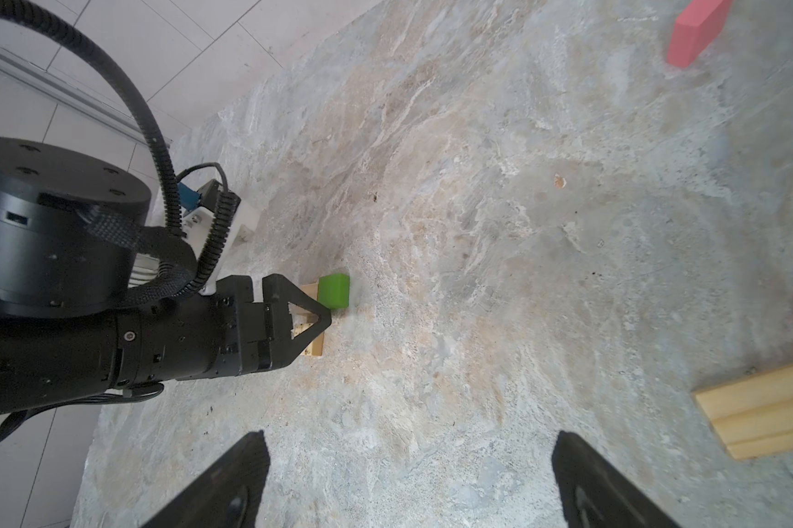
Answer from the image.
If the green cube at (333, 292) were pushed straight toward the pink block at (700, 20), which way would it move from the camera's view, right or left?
right
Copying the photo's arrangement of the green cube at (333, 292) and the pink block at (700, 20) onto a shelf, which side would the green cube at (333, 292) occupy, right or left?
left
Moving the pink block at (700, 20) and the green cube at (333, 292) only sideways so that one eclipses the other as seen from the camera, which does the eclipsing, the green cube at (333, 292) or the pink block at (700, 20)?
the pink block
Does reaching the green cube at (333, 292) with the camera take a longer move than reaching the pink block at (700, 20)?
yes
